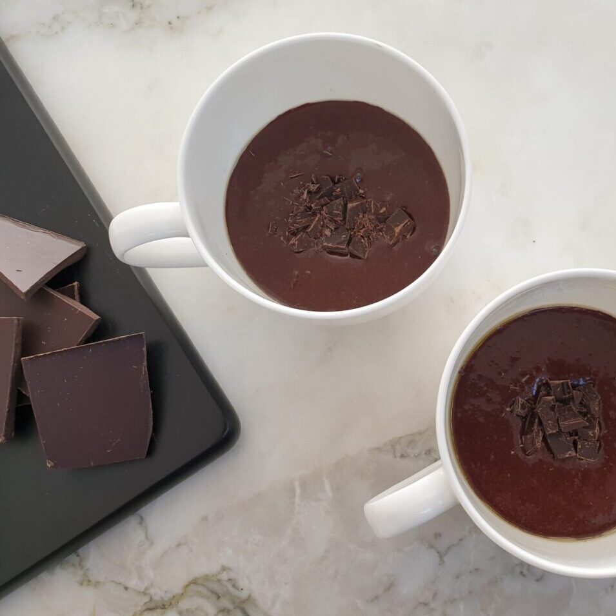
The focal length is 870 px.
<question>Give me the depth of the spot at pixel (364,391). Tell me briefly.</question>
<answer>Around 31.1 cm.</answer>
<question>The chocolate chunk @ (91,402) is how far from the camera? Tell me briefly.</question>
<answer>About 29.5 cm.</answer>
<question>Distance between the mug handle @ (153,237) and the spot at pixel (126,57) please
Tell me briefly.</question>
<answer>Straight line: 9.9 cm.</answer>
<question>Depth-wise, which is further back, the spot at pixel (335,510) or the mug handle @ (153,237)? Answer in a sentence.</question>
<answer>The more distant is the spot at pixel (335,510).</answer>
